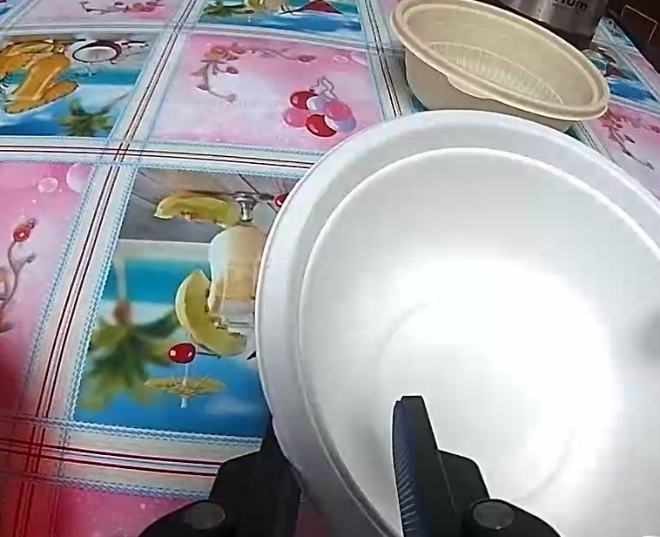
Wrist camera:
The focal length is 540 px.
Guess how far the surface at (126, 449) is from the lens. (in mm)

Roughly 157 millimetres

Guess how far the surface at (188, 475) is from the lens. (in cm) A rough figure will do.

Roughly 16 centimetres

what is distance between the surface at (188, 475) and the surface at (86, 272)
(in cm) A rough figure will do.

Roughly 9 centimetres

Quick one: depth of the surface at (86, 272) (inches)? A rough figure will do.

Roughly 8 inches

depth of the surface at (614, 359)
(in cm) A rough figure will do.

Roughly 17 centimetres

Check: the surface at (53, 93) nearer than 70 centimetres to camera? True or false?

True

